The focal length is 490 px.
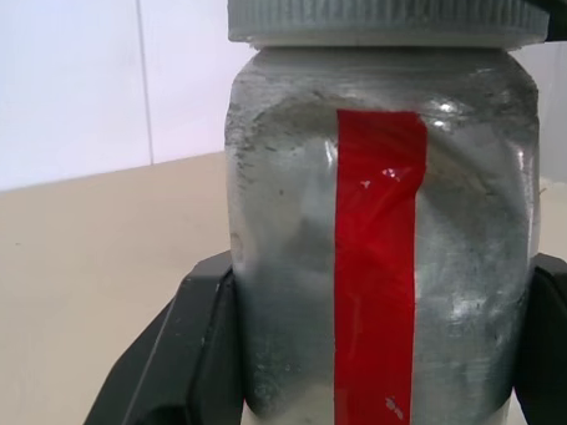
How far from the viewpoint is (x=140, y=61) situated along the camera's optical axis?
594 millimetres

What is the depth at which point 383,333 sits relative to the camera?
68 mm

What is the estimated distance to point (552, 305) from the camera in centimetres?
6.9

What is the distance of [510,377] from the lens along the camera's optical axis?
0.077 metres

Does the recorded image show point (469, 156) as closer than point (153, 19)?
Yes

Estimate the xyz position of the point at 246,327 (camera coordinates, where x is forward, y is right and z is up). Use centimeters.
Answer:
(7.9, -0.6, -1.8)

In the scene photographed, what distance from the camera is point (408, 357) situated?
0.225 feet

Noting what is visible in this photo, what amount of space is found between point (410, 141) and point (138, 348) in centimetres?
4.6

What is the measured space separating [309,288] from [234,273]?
1.6 centimetres

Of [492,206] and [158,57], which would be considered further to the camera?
[158,57]

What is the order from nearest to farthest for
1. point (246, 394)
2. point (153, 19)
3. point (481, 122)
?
point (481, 122), point (246, 394), point (153, 19)

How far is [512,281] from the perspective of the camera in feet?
0.227

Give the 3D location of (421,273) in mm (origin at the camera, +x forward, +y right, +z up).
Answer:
(65, 19, -8)

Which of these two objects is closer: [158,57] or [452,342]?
[452,342]

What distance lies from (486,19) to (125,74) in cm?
58.4

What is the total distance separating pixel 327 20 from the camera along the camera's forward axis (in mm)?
61

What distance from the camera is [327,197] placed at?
2.57 inches

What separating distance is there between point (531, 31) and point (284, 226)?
0.042 metres

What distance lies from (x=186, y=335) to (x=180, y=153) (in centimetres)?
61.6

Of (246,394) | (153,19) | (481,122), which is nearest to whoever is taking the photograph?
(481,122)

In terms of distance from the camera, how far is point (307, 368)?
0.241ft

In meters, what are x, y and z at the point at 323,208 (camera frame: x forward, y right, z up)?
(0.066, 0.005, 0.000)
